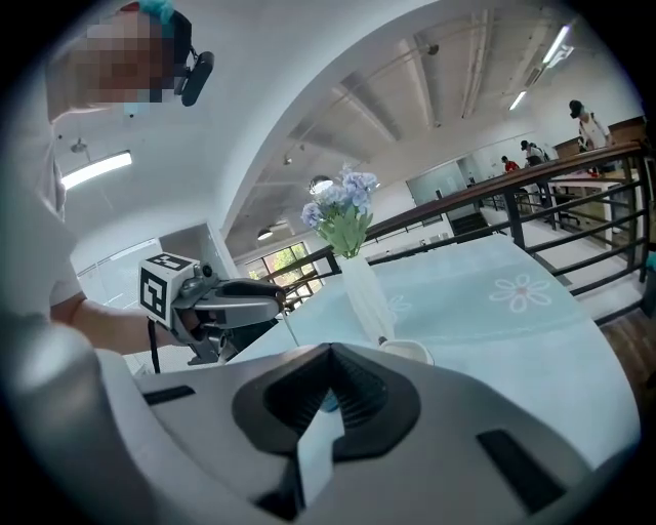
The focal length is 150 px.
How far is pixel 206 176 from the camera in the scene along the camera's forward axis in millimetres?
2205

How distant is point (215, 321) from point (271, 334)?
554 mm

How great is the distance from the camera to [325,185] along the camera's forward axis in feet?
9.100

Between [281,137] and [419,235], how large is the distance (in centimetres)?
596.2

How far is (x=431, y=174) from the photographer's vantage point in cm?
502.6

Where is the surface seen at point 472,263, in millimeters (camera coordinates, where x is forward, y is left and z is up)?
(440, -503, 0)

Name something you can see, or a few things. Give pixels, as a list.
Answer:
- spoon [293, 336]

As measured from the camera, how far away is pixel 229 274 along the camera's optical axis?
243.5cm

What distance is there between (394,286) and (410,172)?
6.403 meters

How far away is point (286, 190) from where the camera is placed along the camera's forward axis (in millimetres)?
4799

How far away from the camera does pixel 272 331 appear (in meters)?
0.675

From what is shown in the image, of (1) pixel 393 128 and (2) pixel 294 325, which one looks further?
(1) pixel 393 128

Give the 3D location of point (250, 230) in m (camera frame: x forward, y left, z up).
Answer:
(5.063, 2.850, 1.165)

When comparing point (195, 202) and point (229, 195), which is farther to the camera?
point (195, 202)

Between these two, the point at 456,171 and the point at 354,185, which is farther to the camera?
the point at 456,171

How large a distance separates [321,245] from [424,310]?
20.622 feet

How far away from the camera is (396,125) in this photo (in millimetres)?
3703

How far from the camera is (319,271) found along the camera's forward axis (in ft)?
20.297
